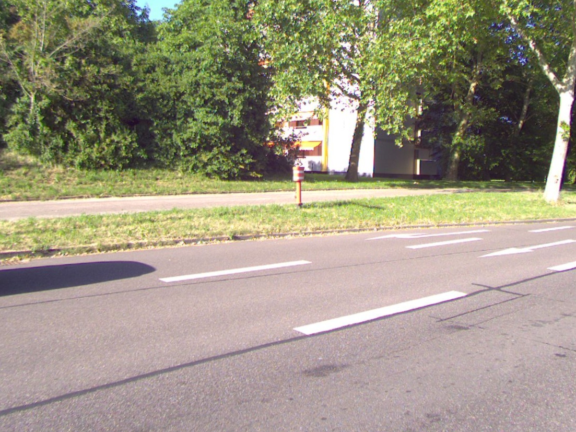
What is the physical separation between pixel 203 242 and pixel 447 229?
280 inches

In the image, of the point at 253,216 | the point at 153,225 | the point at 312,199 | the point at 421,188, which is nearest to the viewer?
the point at 153,225

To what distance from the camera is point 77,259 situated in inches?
350

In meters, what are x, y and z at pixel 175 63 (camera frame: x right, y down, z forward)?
(-5.00, -6.44, 22.29)

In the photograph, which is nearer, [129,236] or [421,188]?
[129,236]

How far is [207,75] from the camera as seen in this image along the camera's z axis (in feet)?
71.5

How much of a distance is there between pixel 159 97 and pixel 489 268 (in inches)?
636

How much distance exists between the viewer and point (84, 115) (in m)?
19.7

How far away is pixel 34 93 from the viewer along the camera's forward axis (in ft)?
60.0

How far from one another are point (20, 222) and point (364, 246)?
24.0 feet

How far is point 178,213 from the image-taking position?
12.9m

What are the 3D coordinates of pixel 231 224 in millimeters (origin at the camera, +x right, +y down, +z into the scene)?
(-1361, 180, 12328)

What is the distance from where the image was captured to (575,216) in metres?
19.3

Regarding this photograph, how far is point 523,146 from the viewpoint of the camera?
3910cm

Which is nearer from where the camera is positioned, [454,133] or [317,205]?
[317,205]

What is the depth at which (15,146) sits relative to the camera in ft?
57.5

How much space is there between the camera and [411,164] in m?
49.2

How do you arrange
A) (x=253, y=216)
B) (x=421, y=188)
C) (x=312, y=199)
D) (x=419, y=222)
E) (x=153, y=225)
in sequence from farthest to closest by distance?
(x=421, y=188)
(x=312, y=199)
(x=419, y=222)
(x=253, y=216)
(x=153, y=225)

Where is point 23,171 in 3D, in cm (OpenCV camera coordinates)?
(-899, -144, 1721)

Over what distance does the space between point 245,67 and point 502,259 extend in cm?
1579

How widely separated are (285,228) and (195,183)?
26.9ft

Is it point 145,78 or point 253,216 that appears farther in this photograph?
point 145,78

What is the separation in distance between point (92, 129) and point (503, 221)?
49.3 ft
